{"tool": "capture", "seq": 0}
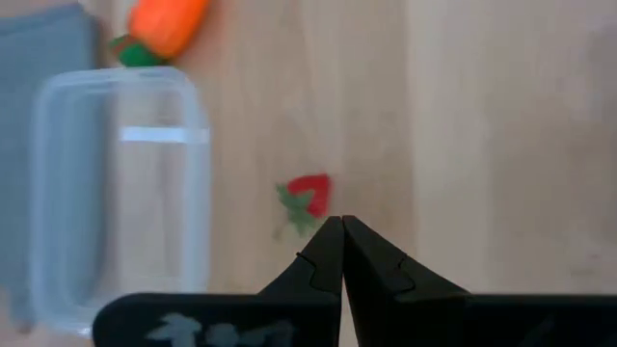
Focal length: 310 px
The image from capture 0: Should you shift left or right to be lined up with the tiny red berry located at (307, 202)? Left
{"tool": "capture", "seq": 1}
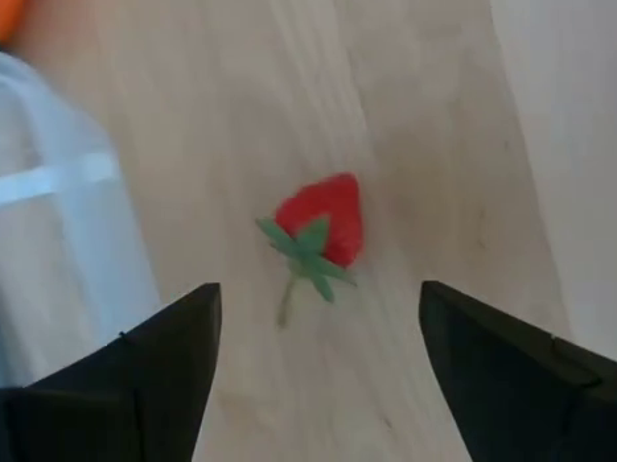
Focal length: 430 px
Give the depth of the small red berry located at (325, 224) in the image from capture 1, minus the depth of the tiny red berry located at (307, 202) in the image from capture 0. -7.5cm
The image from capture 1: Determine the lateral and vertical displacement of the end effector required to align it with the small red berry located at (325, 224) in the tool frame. Right: 0.5cm, up: 0.7cm
